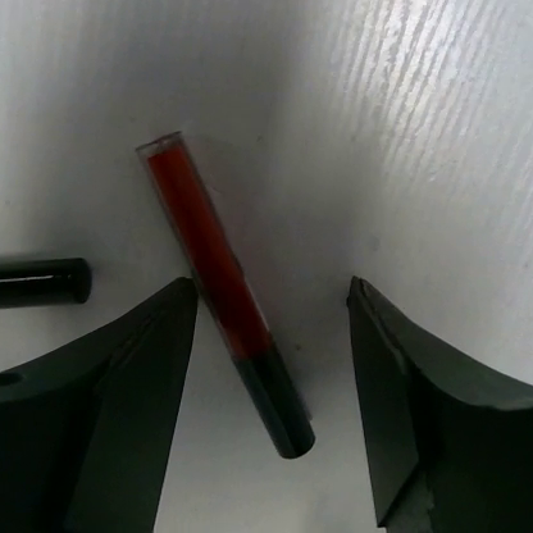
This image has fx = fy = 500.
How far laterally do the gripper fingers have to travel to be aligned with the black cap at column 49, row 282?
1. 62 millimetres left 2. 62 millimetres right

1

